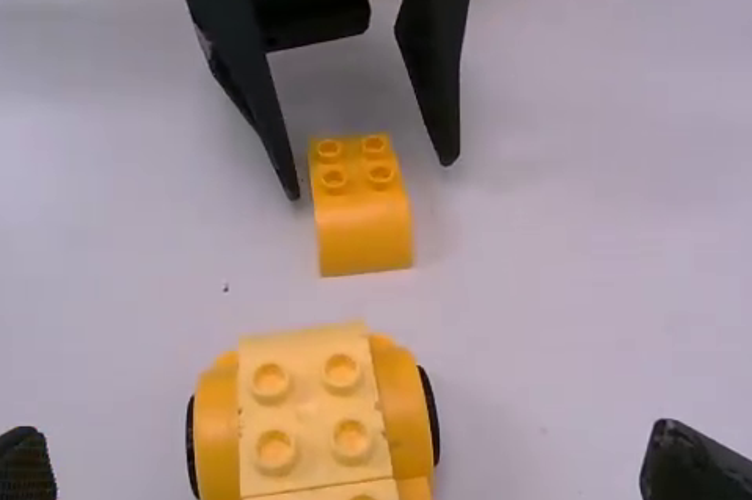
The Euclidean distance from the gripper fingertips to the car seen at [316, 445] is 38 millimetres.
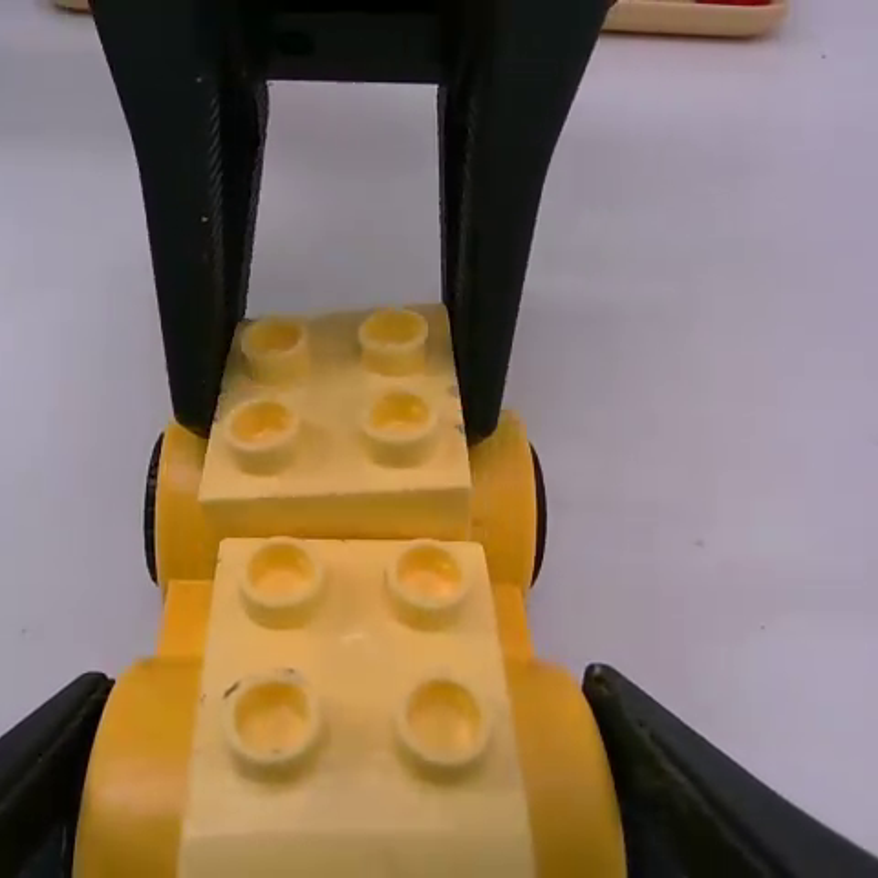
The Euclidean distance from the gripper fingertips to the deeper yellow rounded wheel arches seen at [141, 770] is 32 millimetres.
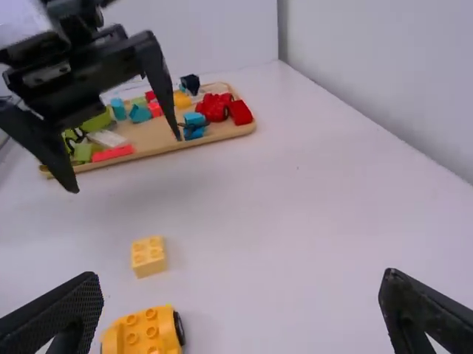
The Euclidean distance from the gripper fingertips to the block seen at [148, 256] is 225 millimetres.
